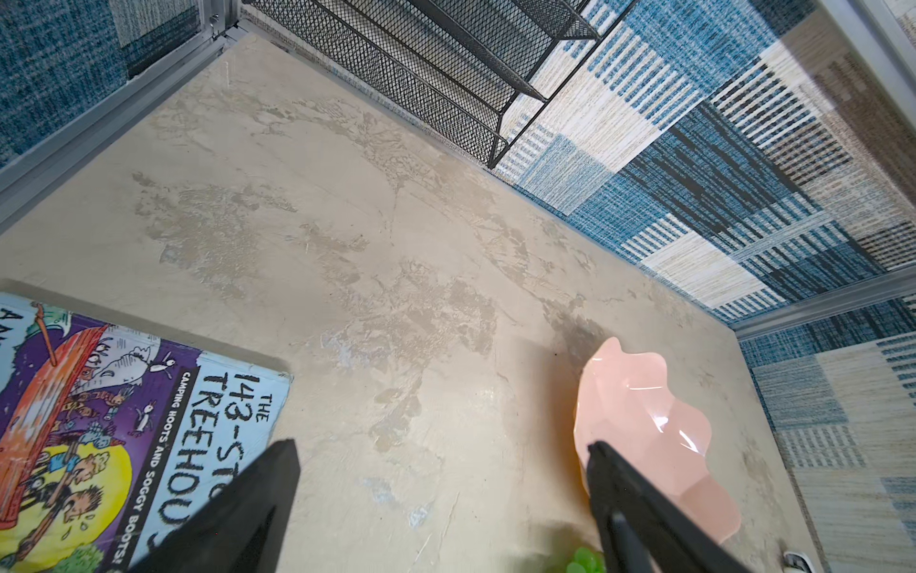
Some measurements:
Q: How much more forward travel do the fingers need to be level with the wide shiny pink bowl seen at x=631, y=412? Round it.
A: The axial distance from the jaws to the wide shiny pink bowl is 10 inches.
Q: Please say if the wide shiny pink bowl is on the left or right of the tool.
A: With respect to the fingers, the wide shiny pink bowl is located on the right.
